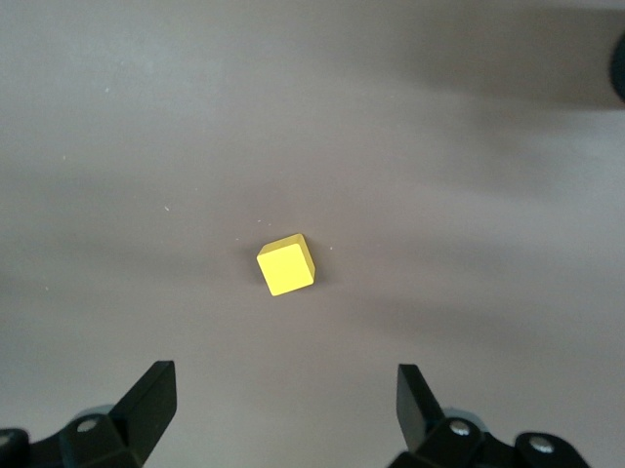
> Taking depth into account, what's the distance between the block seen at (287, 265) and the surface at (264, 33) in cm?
About 24.7 cm.
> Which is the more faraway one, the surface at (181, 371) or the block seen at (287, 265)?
That would be the surface at (181, 371).
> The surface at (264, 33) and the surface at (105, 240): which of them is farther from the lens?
the surface at (105, 240)
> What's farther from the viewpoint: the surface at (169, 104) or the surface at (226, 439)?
That's the surface at (226, 439).
